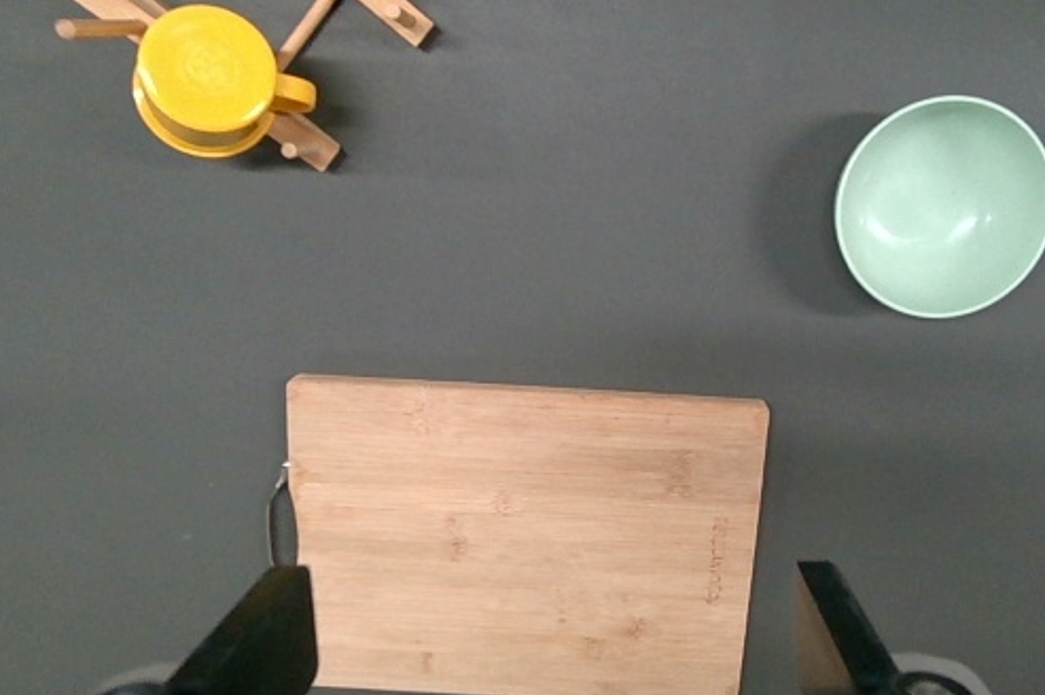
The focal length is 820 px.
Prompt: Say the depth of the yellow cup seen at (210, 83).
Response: 426 millimetres

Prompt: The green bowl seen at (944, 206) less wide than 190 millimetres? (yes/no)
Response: Yes

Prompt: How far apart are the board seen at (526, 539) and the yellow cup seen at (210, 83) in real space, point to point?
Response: 355 millimetres

